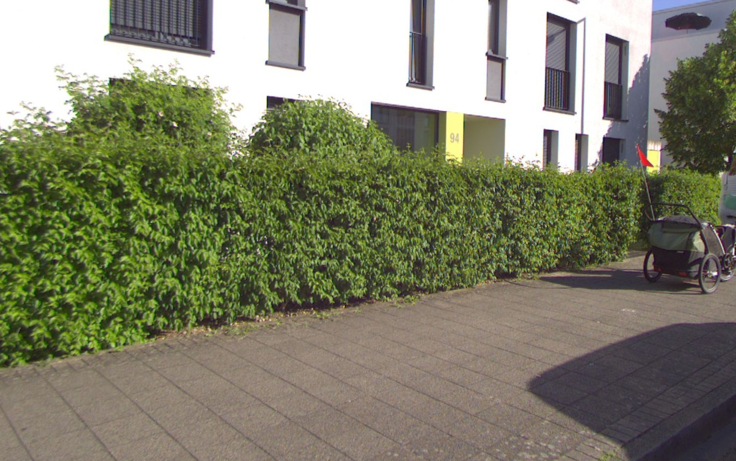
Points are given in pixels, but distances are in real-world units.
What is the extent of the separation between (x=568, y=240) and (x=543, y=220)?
906 millimetres

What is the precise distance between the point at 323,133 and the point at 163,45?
305cm

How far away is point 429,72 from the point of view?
1157cm

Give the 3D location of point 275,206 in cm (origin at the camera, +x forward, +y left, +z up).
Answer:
(529, 84, 22)

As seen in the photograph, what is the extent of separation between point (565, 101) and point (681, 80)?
5761mm

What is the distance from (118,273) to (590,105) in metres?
14.0

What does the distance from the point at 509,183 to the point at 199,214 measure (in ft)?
13.5

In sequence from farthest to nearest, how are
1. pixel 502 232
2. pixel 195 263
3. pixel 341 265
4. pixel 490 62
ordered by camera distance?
1. pixel 490 62
2. pixel 502 232
3. pixel 341 265
4. pixel 195 263

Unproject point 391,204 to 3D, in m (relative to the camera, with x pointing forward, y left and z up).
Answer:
(6.10, -0.25, 0.27)

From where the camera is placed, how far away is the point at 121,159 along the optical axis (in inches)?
171

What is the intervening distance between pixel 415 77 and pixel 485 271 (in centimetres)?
535

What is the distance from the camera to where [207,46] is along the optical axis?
8527 mm

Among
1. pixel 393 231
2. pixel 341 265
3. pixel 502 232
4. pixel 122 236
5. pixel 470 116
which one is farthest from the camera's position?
pixel 470 116

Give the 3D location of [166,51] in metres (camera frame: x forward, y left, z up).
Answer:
(8.07, 2.85, 2.43)

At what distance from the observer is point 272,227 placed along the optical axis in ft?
17.3

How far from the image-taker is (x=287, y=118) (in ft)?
21.9

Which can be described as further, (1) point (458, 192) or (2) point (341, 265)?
(1) point (458, 192)

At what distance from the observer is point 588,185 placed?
28.9 ft

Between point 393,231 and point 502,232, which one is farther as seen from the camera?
point 502,232

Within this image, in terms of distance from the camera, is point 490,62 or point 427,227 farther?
point 490,62

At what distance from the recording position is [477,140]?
13.9m

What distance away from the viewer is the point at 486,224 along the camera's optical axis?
24.1 ft

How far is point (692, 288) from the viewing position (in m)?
7.30
